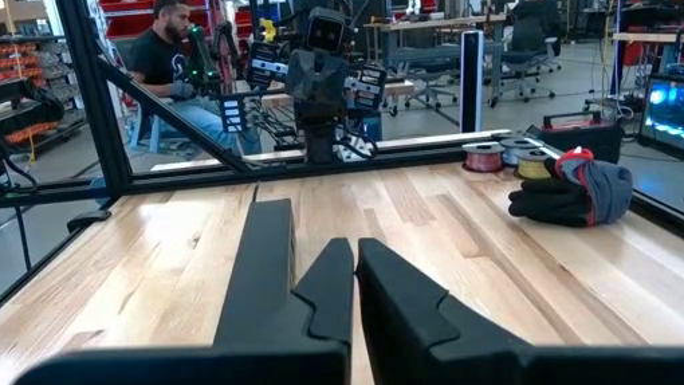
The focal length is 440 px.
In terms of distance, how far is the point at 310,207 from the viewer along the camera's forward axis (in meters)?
0.634

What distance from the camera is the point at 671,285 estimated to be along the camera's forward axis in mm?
399

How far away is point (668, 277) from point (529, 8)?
493.4 centimetres

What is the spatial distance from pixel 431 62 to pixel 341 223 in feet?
15.428

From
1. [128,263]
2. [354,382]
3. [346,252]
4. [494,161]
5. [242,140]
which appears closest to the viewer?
[346,252]

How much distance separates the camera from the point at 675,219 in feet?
1.595

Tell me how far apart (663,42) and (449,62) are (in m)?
1.974

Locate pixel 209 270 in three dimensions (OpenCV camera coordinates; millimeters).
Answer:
(-148, 87, 480)

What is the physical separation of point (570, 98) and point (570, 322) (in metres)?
4.955

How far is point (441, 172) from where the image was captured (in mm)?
734

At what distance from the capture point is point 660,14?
3801 mm

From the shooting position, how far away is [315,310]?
69mm

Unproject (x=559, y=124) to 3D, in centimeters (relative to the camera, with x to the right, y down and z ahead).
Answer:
(135.9, -42.8, 279.1)

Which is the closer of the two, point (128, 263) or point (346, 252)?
point (346, 252)

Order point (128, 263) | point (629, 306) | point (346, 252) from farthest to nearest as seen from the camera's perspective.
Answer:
point (128, 263) > point (629, 306) > point (346, 252)

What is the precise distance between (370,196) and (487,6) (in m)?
4.605

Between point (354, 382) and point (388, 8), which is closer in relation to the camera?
point (354, 382)

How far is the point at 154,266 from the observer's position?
49.9 centimetres

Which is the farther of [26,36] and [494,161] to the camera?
[26,36]

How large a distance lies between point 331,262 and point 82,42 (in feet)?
2.421

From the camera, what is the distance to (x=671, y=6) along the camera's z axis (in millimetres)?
3740

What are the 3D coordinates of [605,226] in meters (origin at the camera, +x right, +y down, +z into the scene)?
(0.300, 0.038, 0.512)

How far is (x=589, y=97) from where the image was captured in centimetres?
456.1
